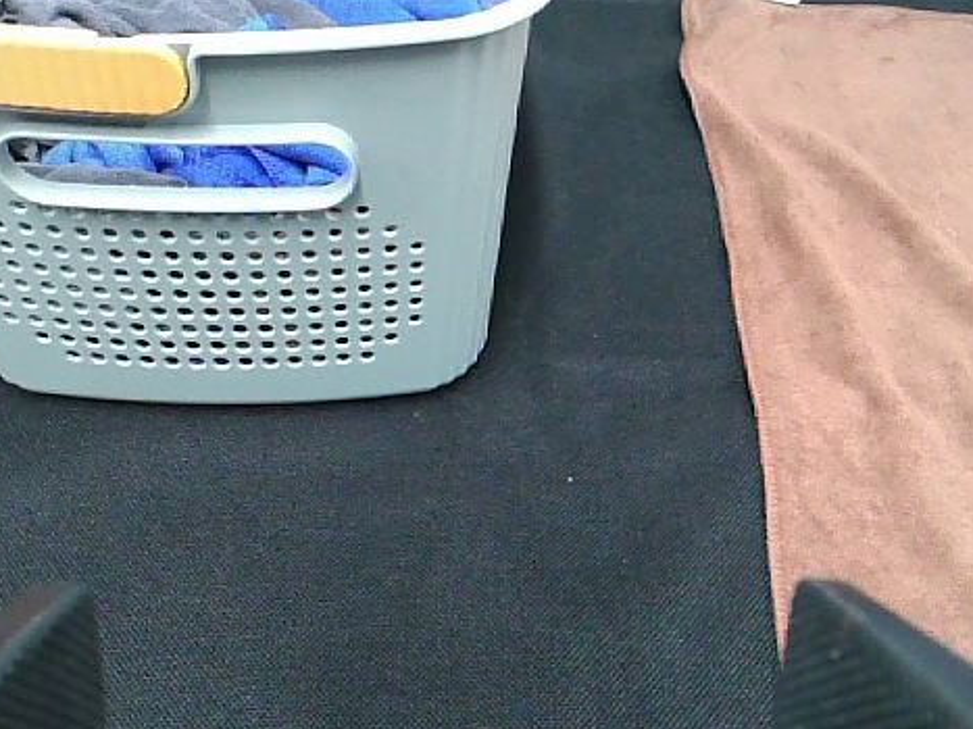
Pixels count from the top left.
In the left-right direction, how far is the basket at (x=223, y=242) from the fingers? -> Roughly 7.5 cm left.
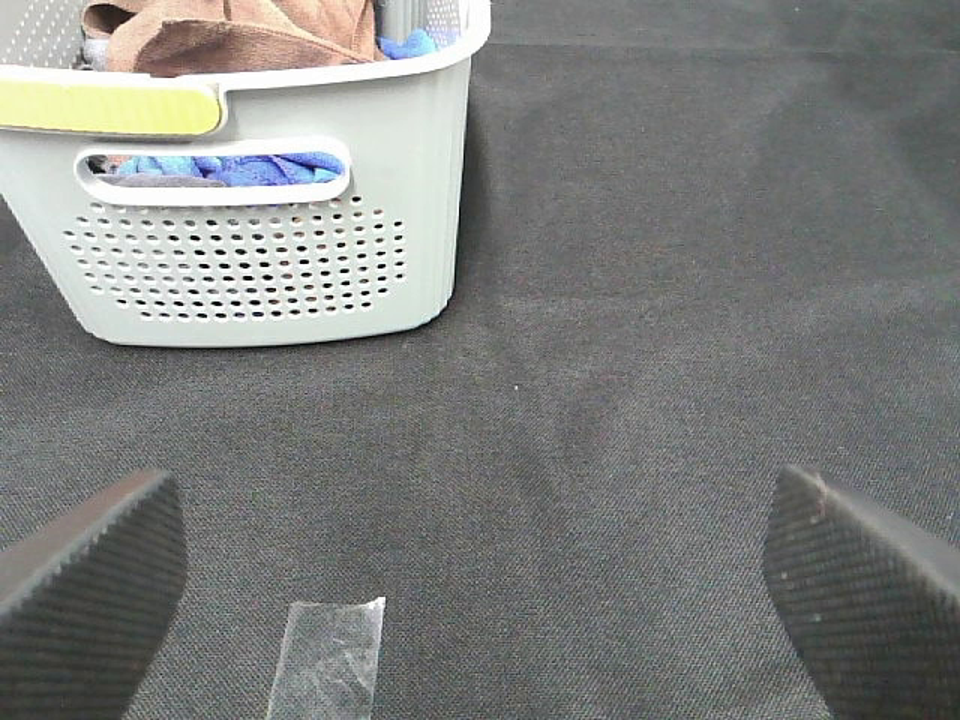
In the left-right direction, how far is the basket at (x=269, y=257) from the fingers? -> Roughly 10.5 cm left.
